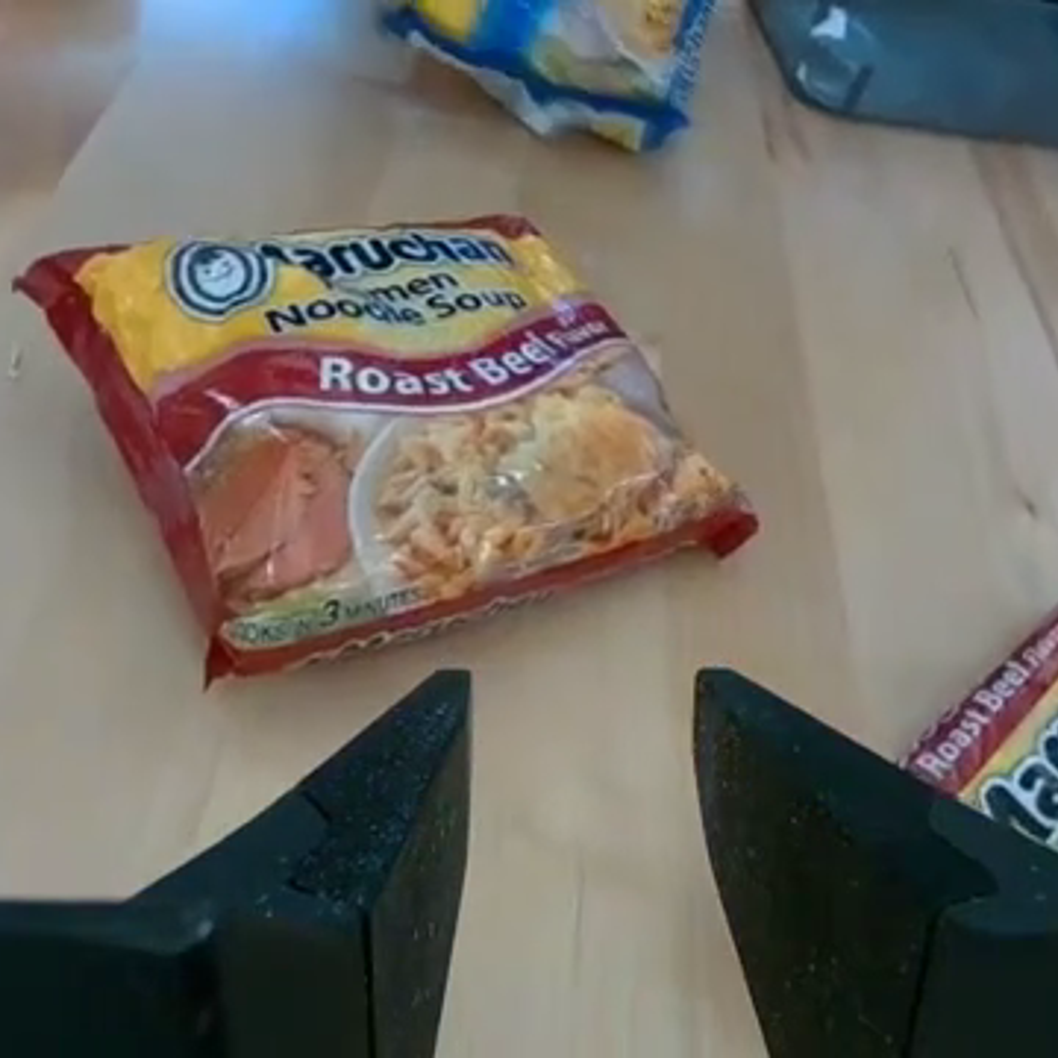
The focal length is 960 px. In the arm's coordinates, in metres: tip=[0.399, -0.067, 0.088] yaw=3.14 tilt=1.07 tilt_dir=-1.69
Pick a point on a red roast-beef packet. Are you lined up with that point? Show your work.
Red roast-beef packet: at (395, 442)
Going straight down, the gripper lands at: (450, 956)
Offset right in the image ≈ -0.021 m
Offset up in the image ≈ 0.087 m
Image right, in the arm's axes = (cos(yaw), sin(yaw)) = (cos(3.14), sin(3.14)) = (-1.000, 0.002)
Image up, in the arm's axes = (-sin(yaw), cos(yaw)) = (-0.002, -1.000)
Move = offset right × image right + offset up × image up = -0.021 × (-1.000, 0.002) + 0.087 × (-0.002, -1.000) = (0.021, -0.087) m
New position = tip + move = (0.399, -0.067) + (0.021, -0.087) = (0.420, -0.154) m
Distance to move = √(0.021² + (-0.087)²) = 0.089 m
Lined up (within 0.02 m)? 0.089 ≥ 0.02, so no
